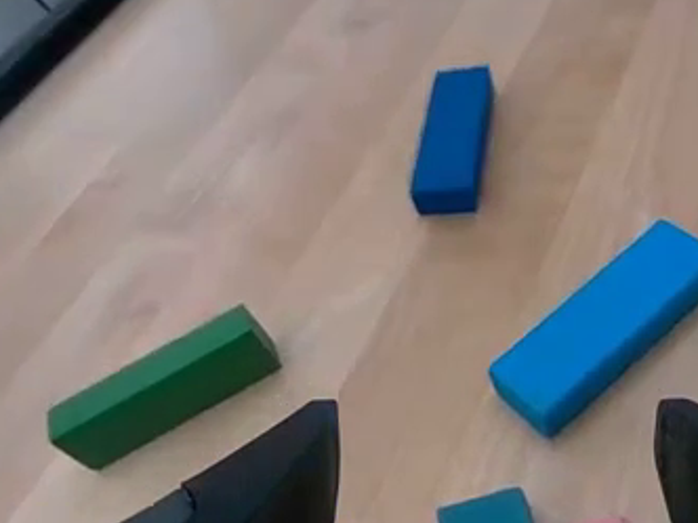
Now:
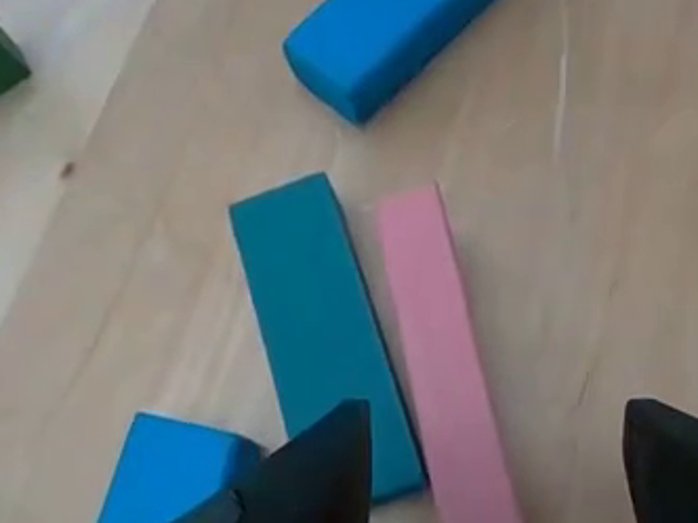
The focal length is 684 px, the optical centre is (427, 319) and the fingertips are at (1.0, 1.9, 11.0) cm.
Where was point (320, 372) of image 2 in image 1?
out of view
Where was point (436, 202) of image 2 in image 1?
out of view
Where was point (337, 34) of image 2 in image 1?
[536, 365]
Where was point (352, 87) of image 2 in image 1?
[545, 411]
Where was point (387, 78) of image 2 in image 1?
[575, 402]
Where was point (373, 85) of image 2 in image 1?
[563, 408]
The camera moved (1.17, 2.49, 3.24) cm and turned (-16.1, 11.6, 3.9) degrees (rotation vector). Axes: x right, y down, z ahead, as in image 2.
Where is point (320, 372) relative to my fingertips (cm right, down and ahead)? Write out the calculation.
Same point in image 1: out of view, so can't triangulate
Estimated depth ≈ 13.9 cm
Right of the camera = (x - centre x) · depth / focal length = (320 - 427) · 13.9 / 684 = -2.2 cm
Down from the camera = (y - centre y) · depth / focal length = (372 - 319) · 13.9 / 684 = 1.1 cm
Offset = (right, down, depth) - fingertips = (-2.2, 1.1, 13.9) - (1.0, 1.9, 11.0) = (-3.2, -0.8, 2.9) cm
Between the fingers? no
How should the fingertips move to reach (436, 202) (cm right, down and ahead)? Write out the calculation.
Same point in image 1: out of view, so can't triangulate
Estimated depth ≈ 13.7 cm
Right of the camera = (x - centre x) · depth / focal length = (436 - 427) · 13.7 / 684 = 0.2 cm
Down from the camera = (y - centre y) · depth / focal length = (202 - 319) · 13.7 / 684 = -2.3 cm
Offset = (right, down, depth) - fingertips = (0.2, -2.3, 13.7) - (1.0, 1.9, 11.0) = (-0.8, -4.2, 2.7) cm
Between the fingers? no
